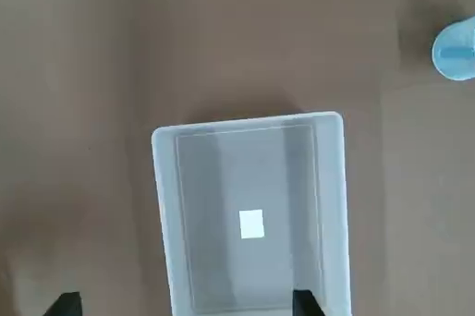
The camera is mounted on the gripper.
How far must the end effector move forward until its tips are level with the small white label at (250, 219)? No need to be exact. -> ~16in
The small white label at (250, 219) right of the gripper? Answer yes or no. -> Yes
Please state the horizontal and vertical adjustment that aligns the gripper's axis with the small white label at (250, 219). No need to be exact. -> 3in right and 3in down
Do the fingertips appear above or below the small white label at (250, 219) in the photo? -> Below
